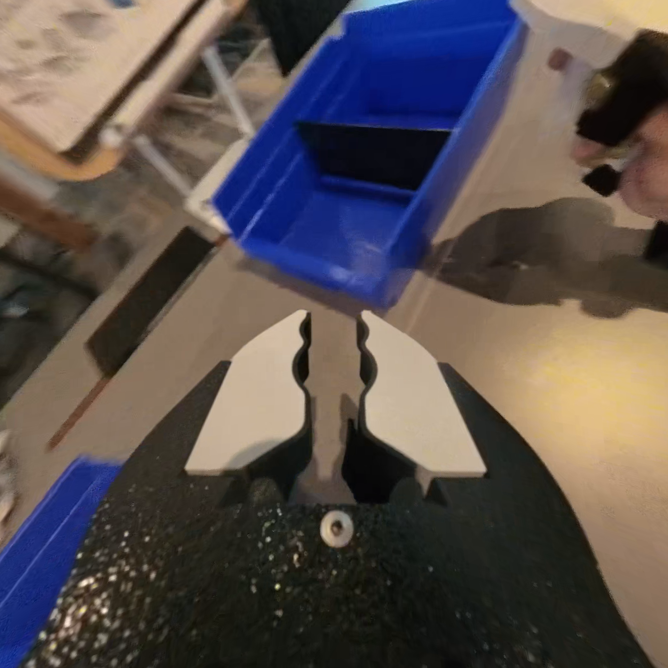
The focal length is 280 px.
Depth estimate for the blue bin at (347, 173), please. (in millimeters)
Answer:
About 355 millimeters
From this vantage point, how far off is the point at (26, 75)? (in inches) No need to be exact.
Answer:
About 10 inches
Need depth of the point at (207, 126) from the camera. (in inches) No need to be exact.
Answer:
About 81 inches
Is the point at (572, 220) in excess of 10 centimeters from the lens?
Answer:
Yep
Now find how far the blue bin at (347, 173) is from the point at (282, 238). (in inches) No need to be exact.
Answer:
About 5 inches
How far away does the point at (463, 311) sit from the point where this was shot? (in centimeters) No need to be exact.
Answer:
About 26 centimeters
